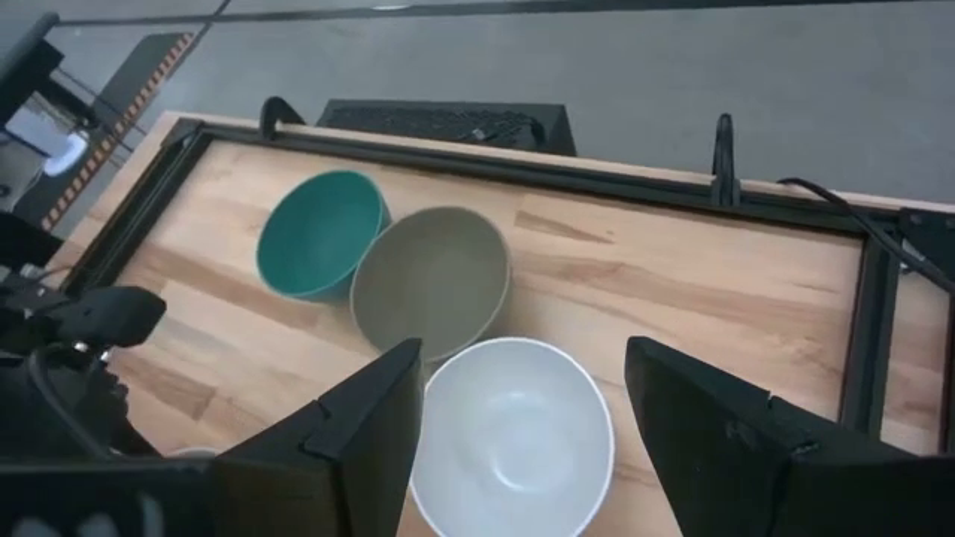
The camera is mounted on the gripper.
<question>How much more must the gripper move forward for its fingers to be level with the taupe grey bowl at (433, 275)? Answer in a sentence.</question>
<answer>The along-axis distance from the fingertips to the taupe grey bowl at (433, 275) works out to 13.5 in.</answer>
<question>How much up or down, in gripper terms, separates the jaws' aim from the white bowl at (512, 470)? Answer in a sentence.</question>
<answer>The TCP, moving up or down in the tool frame to center on the white bowl at (512, 470), needs to go 9.2 in down.</answer>
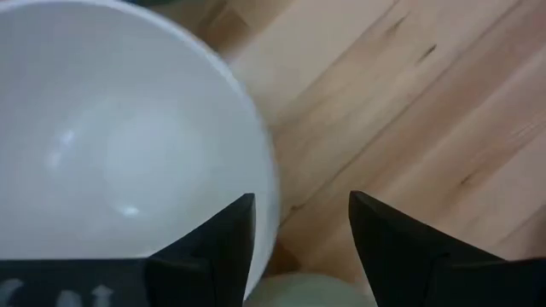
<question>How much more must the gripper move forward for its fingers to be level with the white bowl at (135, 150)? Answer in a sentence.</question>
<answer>The along-axis distance from the fingertips to the white bowl at (135, 150) works out to 2.6 in.</answer>
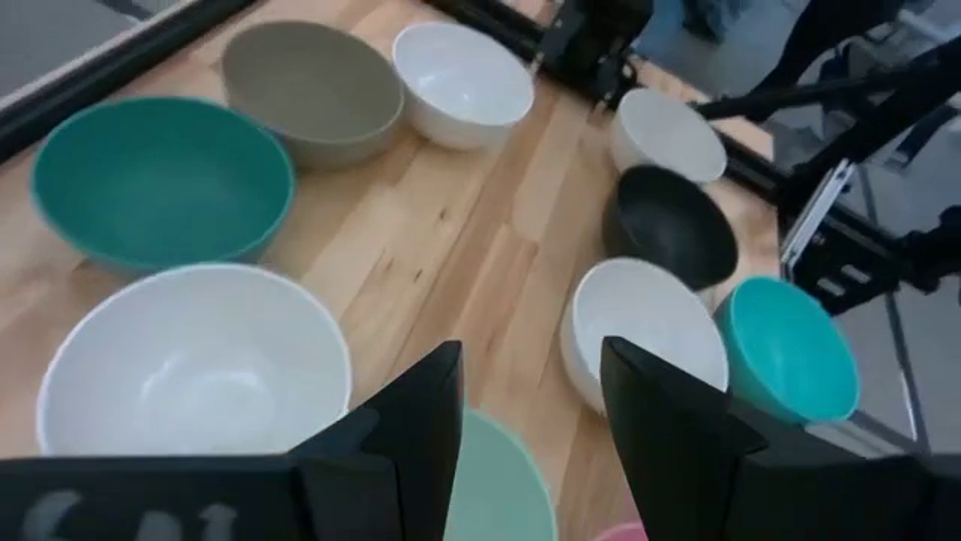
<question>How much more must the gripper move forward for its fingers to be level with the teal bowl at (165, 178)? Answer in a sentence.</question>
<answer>The along-axis distance from the fingertips to the teal bowl at (165, 178) works out to 11.1 in.</answer>
